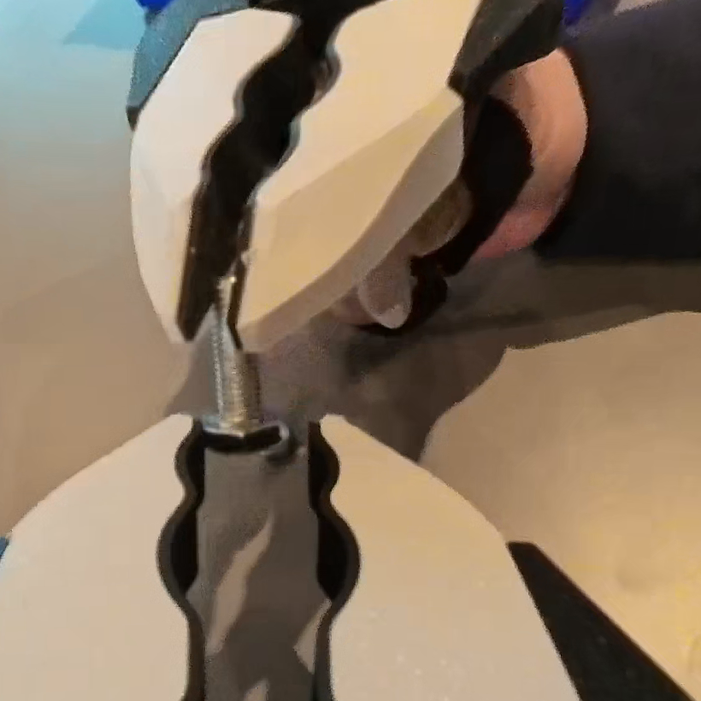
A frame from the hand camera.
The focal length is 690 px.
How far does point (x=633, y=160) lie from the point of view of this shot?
About 236 mm.
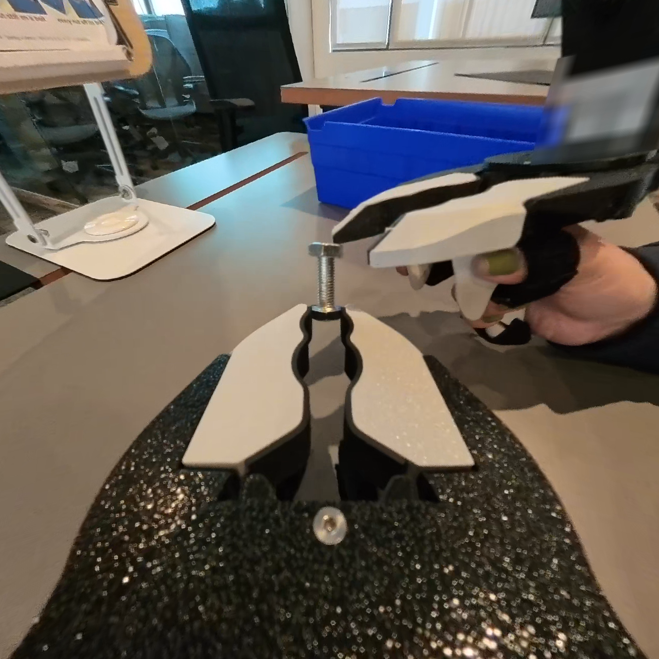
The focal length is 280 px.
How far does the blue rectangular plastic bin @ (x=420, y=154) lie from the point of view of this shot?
About 308 mm.
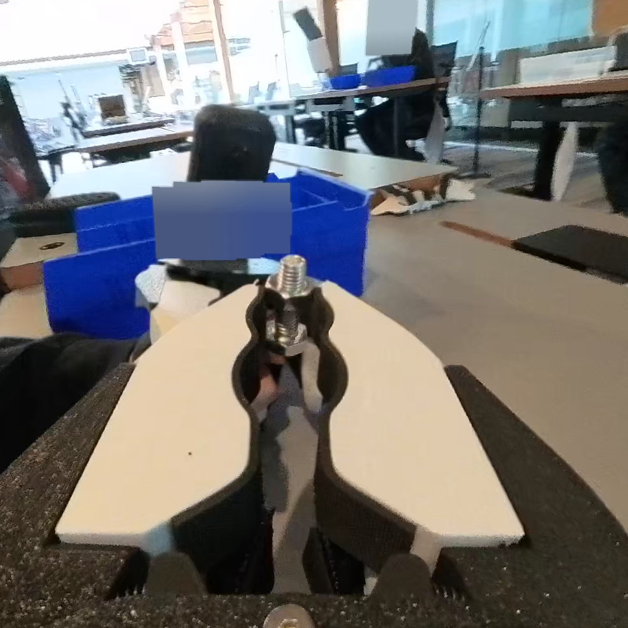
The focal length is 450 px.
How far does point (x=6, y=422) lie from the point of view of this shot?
About 262 mm.
